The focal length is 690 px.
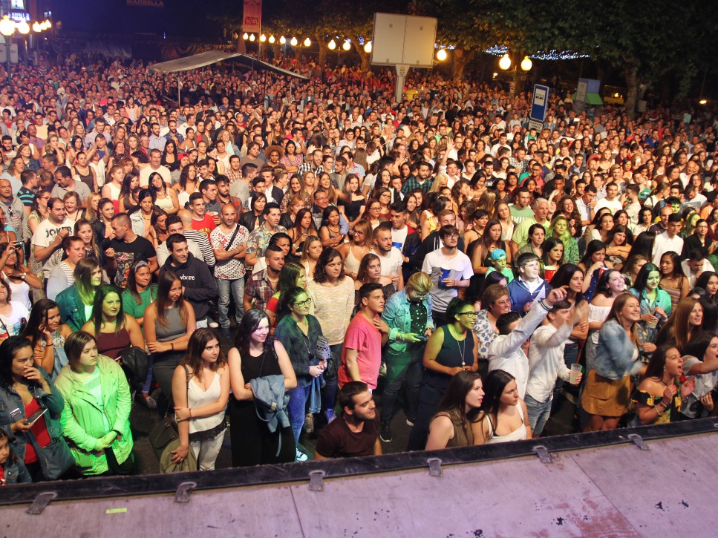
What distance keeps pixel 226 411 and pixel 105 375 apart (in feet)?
3.08

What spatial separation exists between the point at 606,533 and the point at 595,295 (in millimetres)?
3579

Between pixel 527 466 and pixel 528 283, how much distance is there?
327 centimetres

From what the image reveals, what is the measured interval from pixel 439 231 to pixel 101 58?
4322 centimetres

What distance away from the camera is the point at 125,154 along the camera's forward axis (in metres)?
11.3

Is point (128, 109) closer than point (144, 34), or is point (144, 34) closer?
point (128, 109)

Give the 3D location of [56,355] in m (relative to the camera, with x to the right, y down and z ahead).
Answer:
(-2.29, 0.65, 5.22)

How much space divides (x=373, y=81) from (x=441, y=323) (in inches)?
1090

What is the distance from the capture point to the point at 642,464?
11.8ft

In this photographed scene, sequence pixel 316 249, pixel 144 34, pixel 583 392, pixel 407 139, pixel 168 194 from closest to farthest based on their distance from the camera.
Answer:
pixel 583 392 → pixel 316 249 → pixel 168 194 → pixel 407 139 → pixel 144 34

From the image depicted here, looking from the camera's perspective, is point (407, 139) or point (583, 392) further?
point (407, 139)

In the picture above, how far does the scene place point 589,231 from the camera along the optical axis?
28.7 feet

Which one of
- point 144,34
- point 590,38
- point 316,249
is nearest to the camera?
point 316,249

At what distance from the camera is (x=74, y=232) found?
23.6 feet

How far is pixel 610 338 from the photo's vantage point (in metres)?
5.17

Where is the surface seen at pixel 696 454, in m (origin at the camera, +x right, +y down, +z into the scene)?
(1.84, 1.01, 3.74)

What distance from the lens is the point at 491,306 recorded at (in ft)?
18.3

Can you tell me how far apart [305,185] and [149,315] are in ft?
14.7

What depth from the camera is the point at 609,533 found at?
3103 mm

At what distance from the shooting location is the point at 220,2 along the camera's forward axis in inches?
2224

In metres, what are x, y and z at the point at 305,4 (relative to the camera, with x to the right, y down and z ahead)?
(-3.41, -16.86, 43.94)

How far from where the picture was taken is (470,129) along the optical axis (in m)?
16.7

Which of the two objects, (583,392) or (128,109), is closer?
(583,392)
